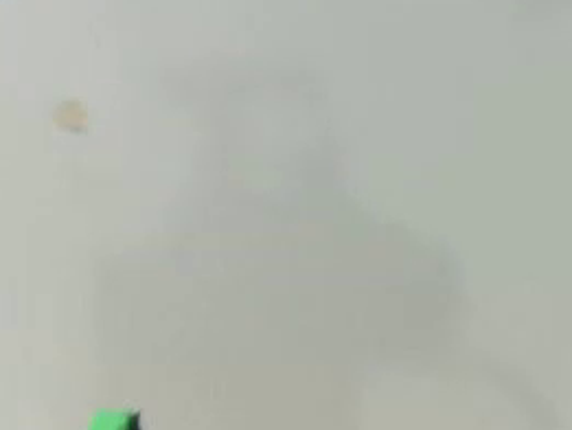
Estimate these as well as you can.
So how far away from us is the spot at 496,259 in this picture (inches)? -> I'd estimate 13.5in.
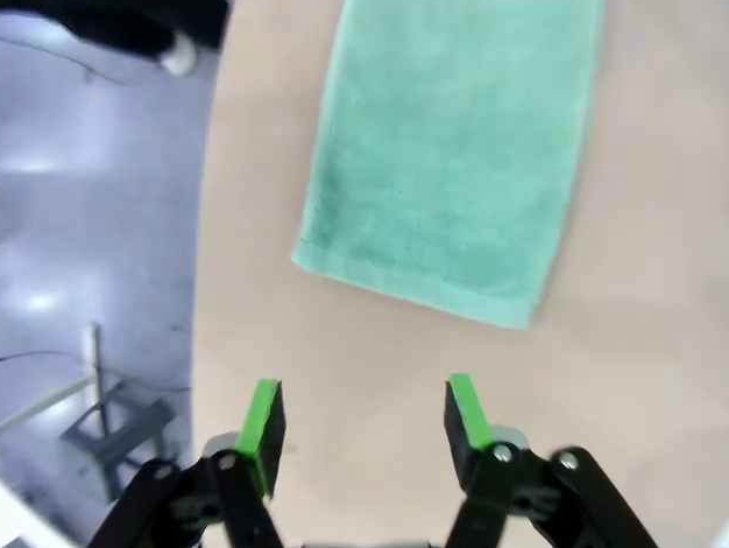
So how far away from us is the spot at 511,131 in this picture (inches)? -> I'd estimate 10.5in.
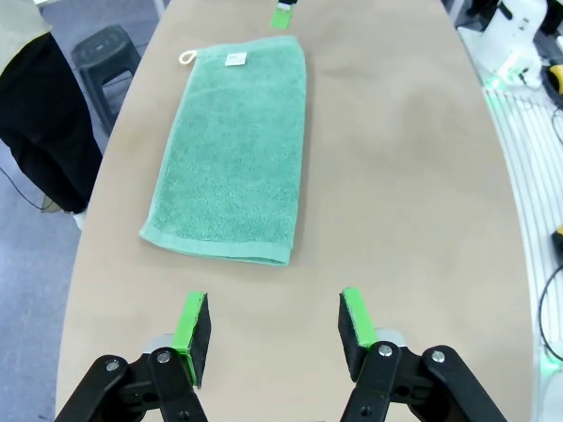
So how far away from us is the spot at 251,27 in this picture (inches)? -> I'd estimate 21.7in.
